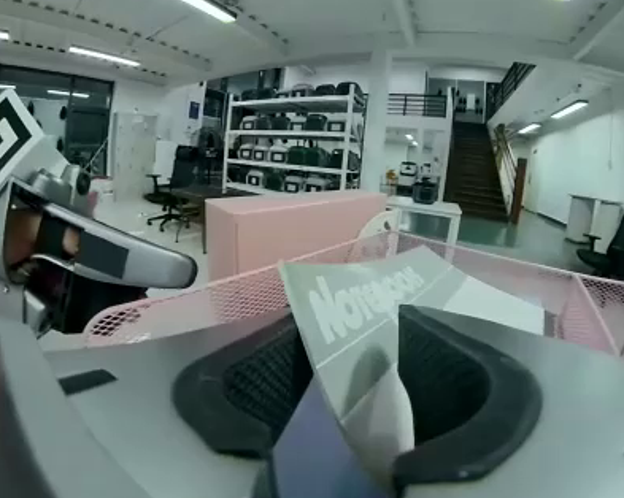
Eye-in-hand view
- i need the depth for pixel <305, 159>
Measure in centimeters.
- The camera is 282.6 centimeters from pixel <305, 159>.
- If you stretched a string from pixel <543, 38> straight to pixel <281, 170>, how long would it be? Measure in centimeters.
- approx 378.0 centimeters
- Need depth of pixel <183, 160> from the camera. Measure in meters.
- That's 3.532 meters.
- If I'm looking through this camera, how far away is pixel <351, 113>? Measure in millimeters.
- Its depth is about 2211 millimeters.
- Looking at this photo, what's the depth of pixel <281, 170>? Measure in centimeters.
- 328.8 centimeters from the camera.
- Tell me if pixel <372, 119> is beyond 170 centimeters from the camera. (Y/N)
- Y
